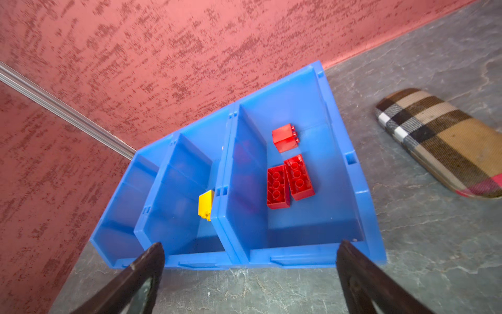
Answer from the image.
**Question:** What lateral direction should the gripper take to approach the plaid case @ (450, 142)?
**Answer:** right

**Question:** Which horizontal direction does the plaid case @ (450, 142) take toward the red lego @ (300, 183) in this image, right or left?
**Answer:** left

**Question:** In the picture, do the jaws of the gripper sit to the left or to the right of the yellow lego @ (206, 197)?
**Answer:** right

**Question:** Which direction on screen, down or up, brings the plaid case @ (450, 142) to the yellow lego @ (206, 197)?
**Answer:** down

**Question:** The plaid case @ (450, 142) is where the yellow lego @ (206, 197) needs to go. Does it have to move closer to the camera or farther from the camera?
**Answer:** closer

